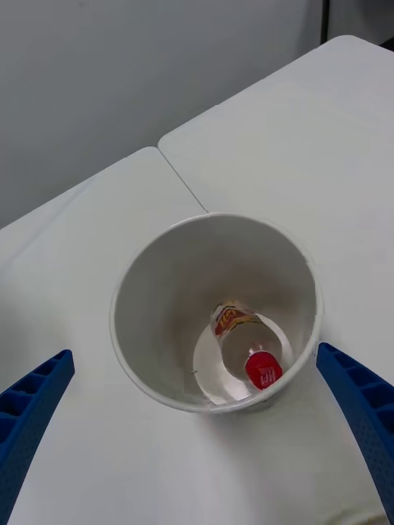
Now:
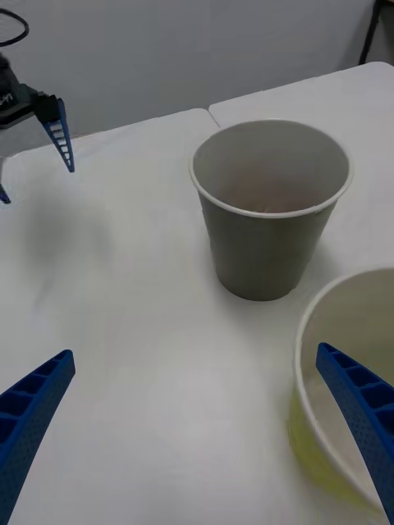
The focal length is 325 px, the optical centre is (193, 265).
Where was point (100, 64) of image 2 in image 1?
[35, 113]
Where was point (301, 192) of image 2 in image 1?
[268, 280]
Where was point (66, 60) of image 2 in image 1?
out of view
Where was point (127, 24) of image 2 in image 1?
[50, 63]
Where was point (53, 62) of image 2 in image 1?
out of view
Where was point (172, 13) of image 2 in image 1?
[96, 38]
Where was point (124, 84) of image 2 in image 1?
[68, 125]
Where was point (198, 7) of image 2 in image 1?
[122, 23]
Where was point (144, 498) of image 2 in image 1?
out of view
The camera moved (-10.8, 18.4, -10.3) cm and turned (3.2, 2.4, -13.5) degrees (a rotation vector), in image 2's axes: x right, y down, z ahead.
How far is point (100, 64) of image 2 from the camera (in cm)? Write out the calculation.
Match in image 1: (35, 113)
Lens distortion: small
With the camera's turn undone = (35, 113) rotated by (-3.2, -2.4, 13.5) degrees = (60, 98)
Shift in x = 60 − 100 = -40 px
Pixels from centre = 60 − 193 = -133 px
Depth = (focal length × move right − pixels from centre × move ahead) / shift = (325 × (-10.8) − (-133) × (-10.3)) / (-40) = (-3510 − 1369.9) / (-40) = -4879.9 / (-40) = 122.0 cm
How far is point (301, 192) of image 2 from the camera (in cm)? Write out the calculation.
Match in image 1: (268, 280)
Lens distortion: small
With the camera's turn undone = (268, 280) rotated by (-3.2, -2.4, 13.5) degrees = (247, 313)
Shift in y = 313 − 192 = 121 px
Pixels from centre = 313 − 265 = 48 px
Depth = (focal length × move down − pixels from centre × move ahead) / shift = (325 × 18.4 − 48 × (-10.3)) / 121 = (5980 − (-494.4)) / 121 = 6474.4 / 121 = 53.5 cm
